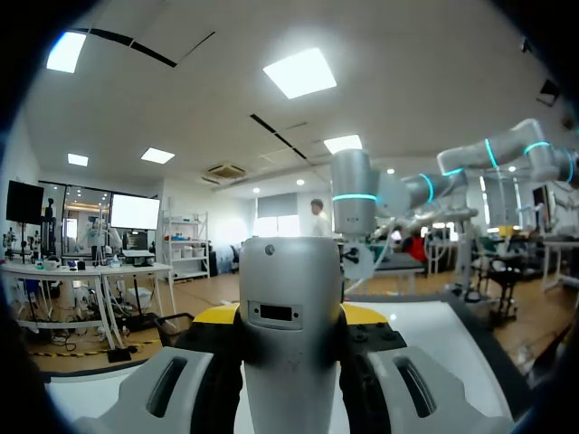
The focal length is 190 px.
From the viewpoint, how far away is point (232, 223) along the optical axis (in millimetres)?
5983

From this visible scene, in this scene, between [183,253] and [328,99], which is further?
[183,253]

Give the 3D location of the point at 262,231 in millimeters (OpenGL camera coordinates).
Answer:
(-1018, -237, -6214)

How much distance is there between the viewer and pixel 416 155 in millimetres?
3230

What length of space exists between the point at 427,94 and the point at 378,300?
2.488 meters

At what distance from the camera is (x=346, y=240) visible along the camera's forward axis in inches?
15.91

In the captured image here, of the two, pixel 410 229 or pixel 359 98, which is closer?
pixel 410 229

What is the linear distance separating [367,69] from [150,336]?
357.6cm

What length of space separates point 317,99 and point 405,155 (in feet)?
7.937

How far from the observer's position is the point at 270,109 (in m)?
2.171

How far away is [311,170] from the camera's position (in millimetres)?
4207

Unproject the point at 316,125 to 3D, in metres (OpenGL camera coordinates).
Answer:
(0.330, 1.470, -2.579)

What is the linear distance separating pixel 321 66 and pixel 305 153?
2.189 m

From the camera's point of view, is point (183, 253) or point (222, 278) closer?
point (183, 253)

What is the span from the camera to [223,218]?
223.87 inches

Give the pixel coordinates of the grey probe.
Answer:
(291,299)

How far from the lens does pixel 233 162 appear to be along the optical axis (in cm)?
374.0

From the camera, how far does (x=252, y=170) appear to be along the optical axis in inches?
170.09
